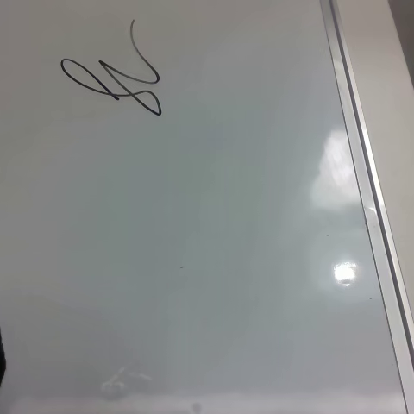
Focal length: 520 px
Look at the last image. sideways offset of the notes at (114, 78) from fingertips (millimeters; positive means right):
-89
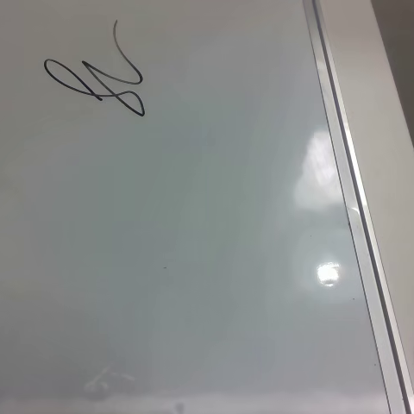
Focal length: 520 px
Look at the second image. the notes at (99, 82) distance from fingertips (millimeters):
410
